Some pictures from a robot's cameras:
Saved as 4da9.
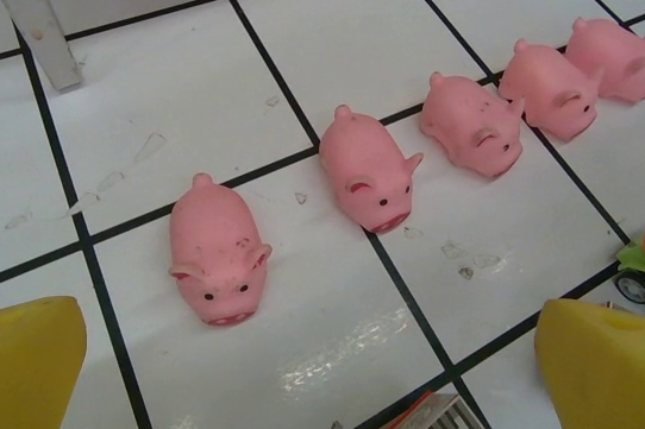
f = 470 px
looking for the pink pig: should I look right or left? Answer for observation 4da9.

Left.

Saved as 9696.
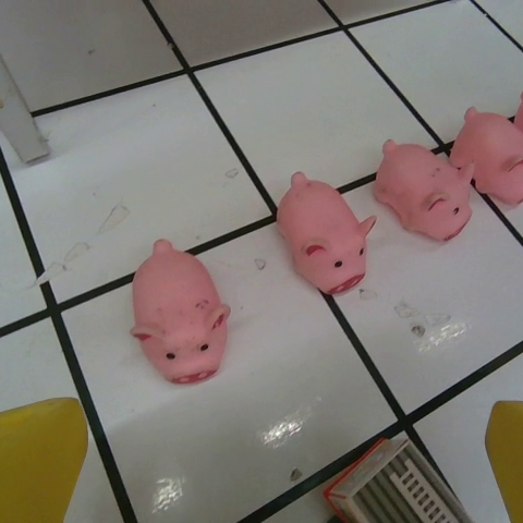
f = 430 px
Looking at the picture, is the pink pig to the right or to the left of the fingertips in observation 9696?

Left.

